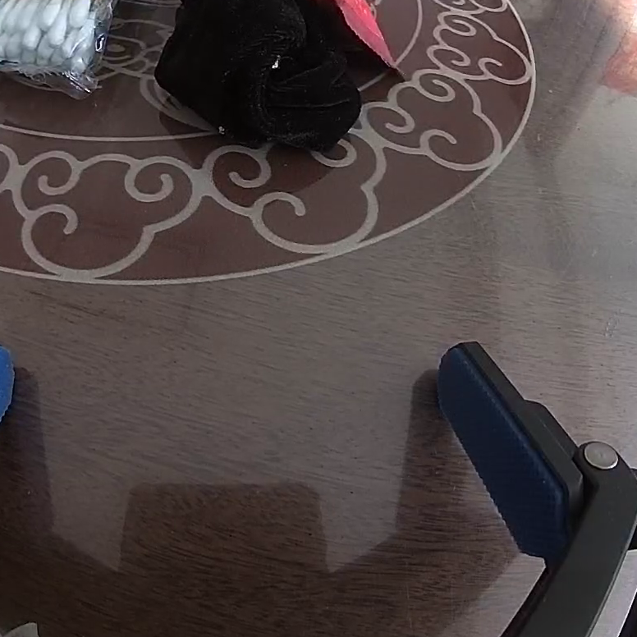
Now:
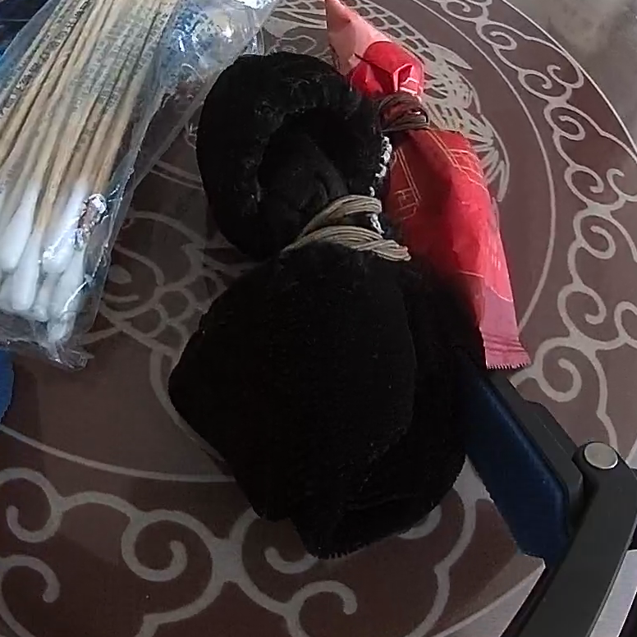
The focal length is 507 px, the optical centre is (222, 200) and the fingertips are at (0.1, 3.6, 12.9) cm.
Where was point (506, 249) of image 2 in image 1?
[375, 12]
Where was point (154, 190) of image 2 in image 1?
[135, 14]
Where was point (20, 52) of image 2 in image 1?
out of view
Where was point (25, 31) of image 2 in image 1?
out of view
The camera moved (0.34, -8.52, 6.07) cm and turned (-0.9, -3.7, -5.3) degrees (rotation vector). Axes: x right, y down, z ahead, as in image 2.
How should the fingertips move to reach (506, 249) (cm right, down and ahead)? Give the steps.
Match in image 1: (375, 12)
Lens distortion: too large to triangulate
Estimated depth ~ 13.4 cm
Right of the camera ~ 8.5 cm
Down from the camera ~ 1.5 cm
Offset = (right, down, depth) - fingertips = (8.5, 1.5, 13.4) - (0.1, 3.6, 12.9) = (8.4, -2.1, 0.5) cm
Is that point where the fingertips would close? no
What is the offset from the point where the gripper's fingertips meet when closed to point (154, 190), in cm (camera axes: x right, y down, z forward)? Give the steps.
Match in image 1: (135, 14)
Lens distortion: too large to triangulate
Estimated depth ~ 14.7 cm
Right of the camera = (x - centre x) * depth / focal length = (154 - 222) * 14.7 / 507 = -2.0 cm
Down from the camera = (y - centre y) * depth / focal length = (190 - 200) * 14.7 / 507 = -0.3 cm
Offset = (right, down, depth) - fingertips = (-2.0, -0.3, 14.7) - (0.1, 3.6, 12.9) = (-2.1, -3.9, 1.8) cm
Is that point where the fingertips would close? no
